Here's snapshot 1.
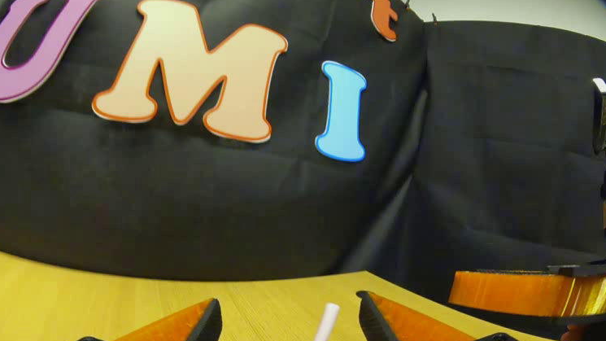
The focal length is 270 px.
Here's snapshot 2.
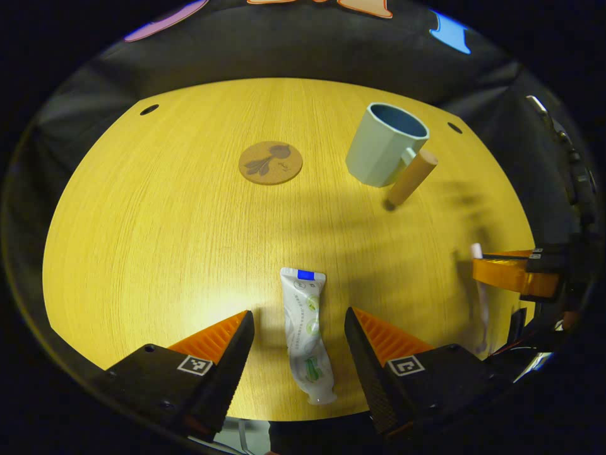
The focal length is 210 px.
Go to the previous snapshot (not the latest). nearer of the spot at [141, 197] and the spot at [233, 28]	the spot at [141, 197]
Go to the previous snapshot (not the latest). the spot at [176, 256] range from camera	0.427 m
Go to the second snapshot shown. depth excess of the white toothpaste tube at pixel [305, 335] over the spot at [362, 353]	0.050 m
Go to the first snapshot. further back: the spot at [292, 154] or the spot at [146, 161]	the spot at [292, 154]
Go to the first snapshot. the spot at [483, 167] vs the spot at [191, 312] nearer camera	the spot at [191, 312]
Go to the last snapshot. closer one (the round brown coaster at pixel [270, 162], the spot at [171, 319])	the spot at [171, 319]
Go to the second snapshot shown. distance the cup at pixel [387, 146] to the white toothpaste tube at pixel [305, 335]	0.215 m
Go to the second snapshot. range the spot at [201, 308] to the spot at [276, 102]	0.399 m
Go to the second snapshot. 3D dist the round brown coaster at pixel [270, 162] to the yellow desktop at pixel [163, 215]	0.151 m
